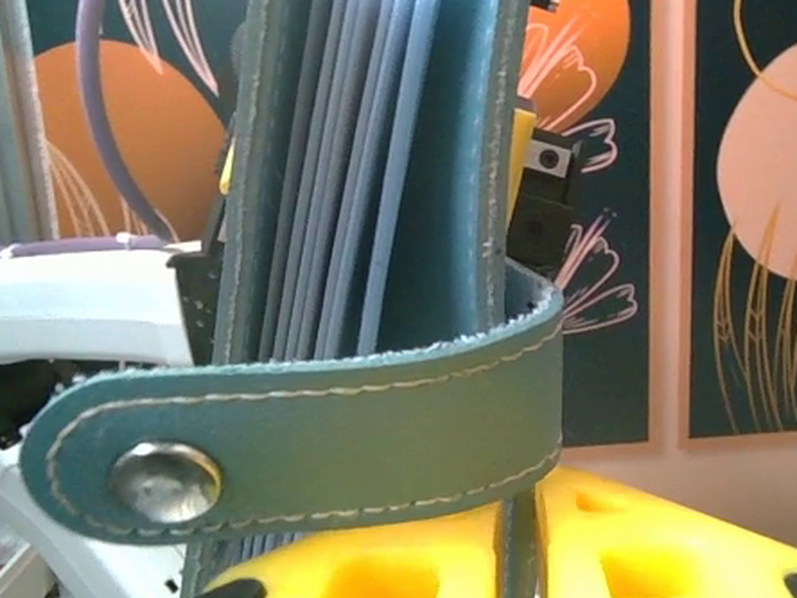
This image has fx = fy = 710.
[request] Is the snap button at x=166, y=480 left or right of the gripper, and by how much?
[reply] left 3.6 cm
